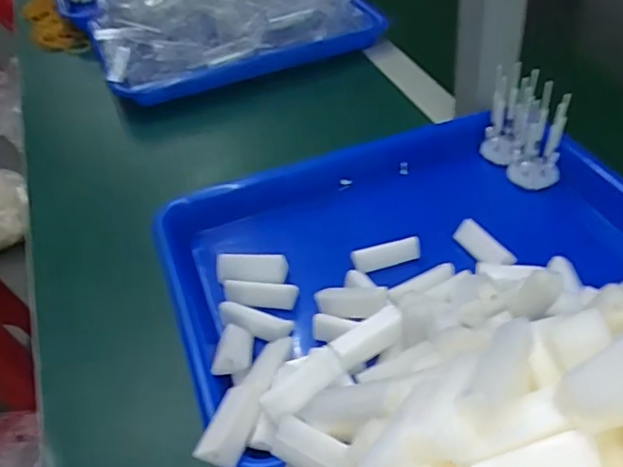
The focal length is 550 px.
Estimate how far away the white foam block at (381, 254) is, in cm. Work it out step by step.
Opposite edges: (353, 264), (420, 247)
Physical size ≈ 4.9 cm
Size in pixels = √((420 − 353)² + (264 − 247)²) = 69 px
Distance = focal length × physical size ÷ size in pixels = 550 × 4.9 ÷ 69 = 39.1 cm
